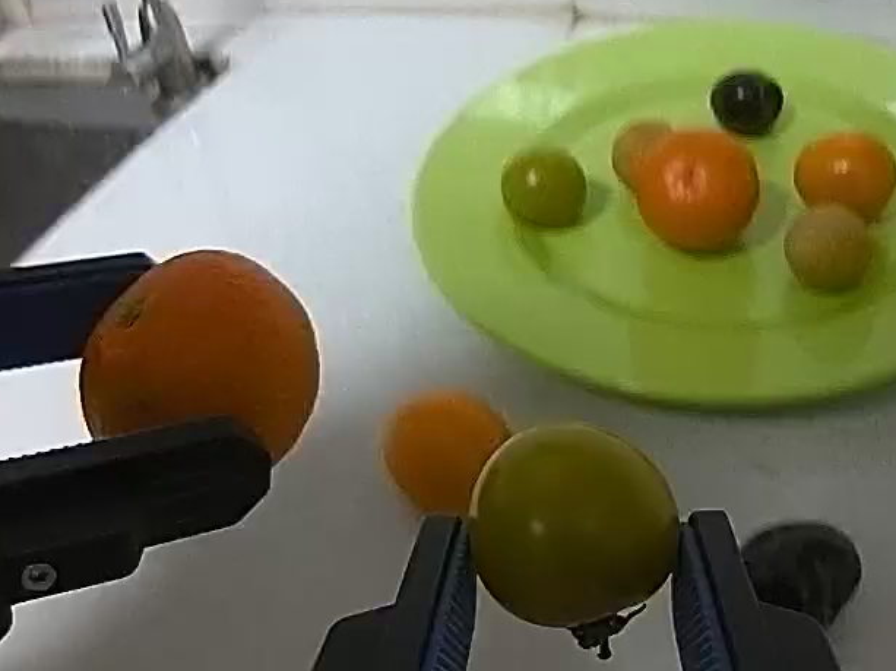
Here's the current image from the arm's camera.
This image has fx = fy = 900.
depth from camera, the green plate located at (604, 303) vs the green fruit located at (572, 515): farther
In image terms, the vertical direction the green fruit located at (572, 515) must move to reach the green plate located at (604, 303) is up.
